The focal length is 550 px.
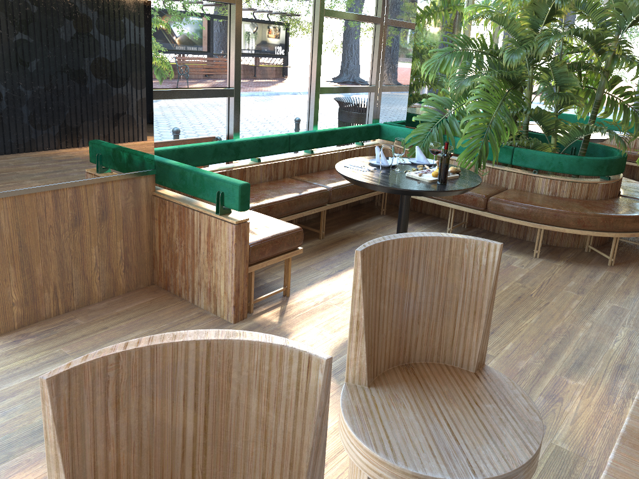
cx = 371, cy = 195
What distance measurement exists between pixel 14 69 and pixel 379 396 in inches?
96.6

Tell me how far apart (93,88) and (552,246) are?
393 centimetres

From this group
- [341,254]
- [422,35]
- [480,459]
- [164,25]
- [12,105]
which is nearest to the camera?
[480,459]

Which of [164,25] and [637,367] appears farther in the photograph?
[164,25]

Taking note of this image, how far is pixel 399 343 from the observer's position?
167 cm

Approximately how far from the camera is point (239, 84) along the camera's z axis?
14.4 feet

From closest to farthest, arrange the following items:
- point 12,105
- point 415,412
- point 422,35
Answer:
point 415,412 → point 12,105 → point 422,35

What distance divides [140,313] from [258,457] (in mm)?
2548

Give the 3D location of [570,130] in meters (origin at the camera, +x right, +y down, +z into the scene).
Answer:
(1.84, -0.60, 5.15)

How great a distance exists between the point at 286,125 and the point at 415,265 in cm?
359

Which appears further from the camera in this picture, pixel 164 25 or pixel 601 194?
pixel 601 194

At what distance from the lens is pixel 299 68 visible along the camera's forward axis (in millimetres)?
4993

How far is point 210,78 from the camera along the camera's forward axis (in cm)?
423

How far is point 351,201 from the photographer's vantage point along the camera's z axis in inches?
193

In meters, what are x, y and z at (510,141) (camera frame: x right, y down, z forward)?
(1.30, -0.50, 5.24)

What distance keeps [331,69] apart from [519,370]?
11.2ft

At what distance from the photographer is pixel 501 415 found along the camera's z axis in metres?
1.49

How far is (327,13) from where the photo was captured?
5043mm

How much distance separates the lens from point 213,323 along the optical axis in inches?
128

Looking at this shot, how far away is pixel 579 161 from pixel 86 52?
3.89 metres

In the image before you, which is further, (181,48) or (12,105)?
(181,48)

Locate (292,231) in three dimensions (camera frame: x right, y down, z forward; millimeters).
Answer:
(-506, 229, 3537)

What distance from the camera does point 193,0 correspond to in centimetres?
396
